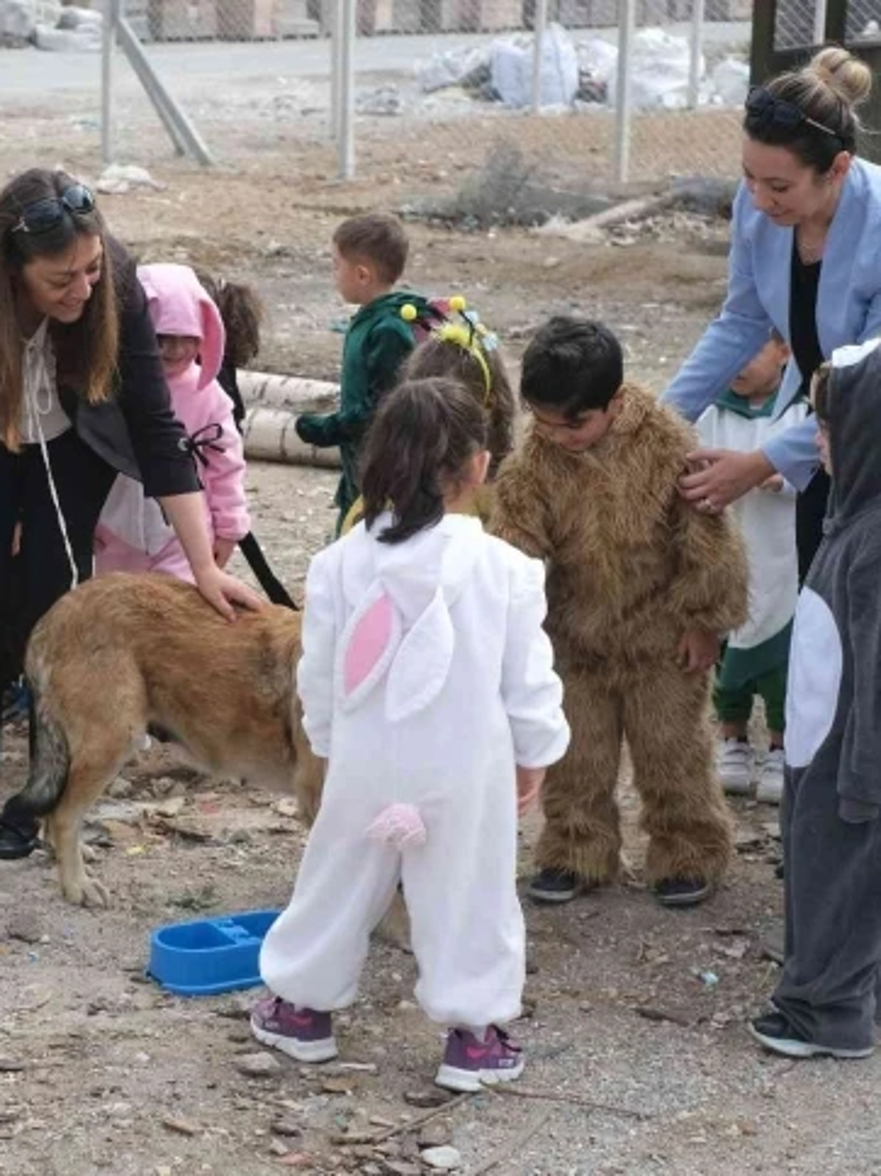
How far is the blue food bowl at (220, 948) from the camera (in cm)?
565.2
